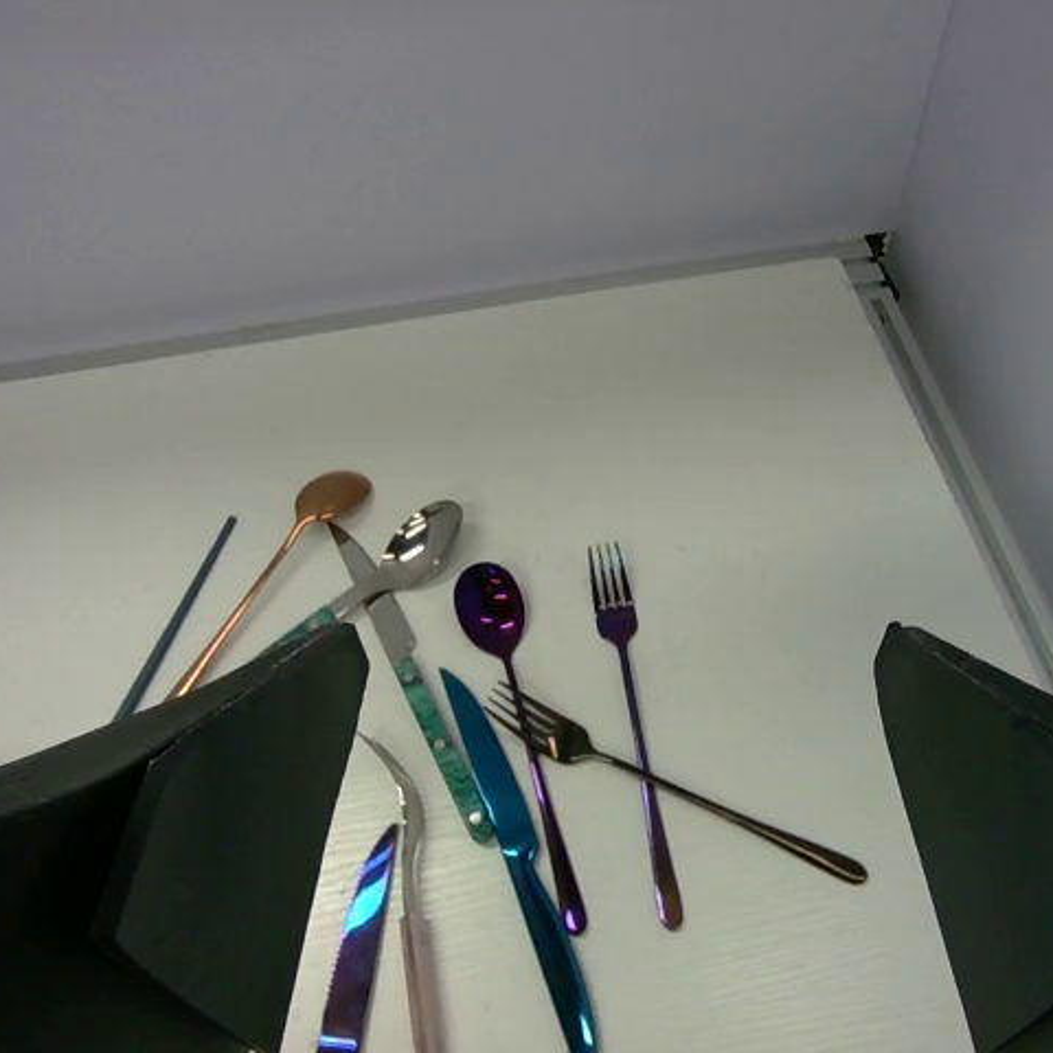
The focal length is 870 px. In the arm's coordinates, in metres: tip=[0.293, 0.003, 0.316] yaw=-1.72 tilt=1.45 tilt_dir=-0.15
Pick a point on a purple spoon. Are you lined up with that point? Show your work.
Purple spoon: at (503, 650)
Where the gripper would land, going straight down: (646, 936)
Offset right in the image ≈ -0.079 m
Offset up in the image ≈ 0.151 m
Image right, in the arm's axes = (cos(yaw), sin(yaw)) = (cos(-1.72), sin(-1.72)) = (-0.149, -0.989)
Image up, in the arm's axes = (-sin(yaw), cos(yaw)) = (0.989, -0.149)
Move = offset right × image right + offset up × image up = -0.079 × (-0.149, -0.989) + 0.151 × (0.989, -0.149) = (0.161, 0.056) m
Target = tip + move = (0.293, 0.003) + (0.161, 0.056) = (0.454, 0.059) m
Length of the move = √(0.161² + 0.056²) = 0.170 m
Lined up (within 0.02 m)? 0.170 ≥ 0.02, so no
